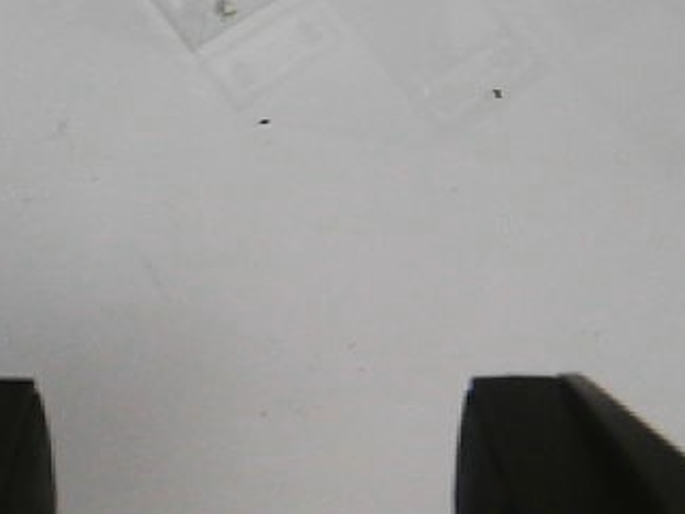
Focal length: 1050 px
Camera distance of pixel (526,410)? 4.3 in.
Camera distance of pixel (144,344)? 13.2 in.
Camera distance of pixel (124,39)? 14.4 in.
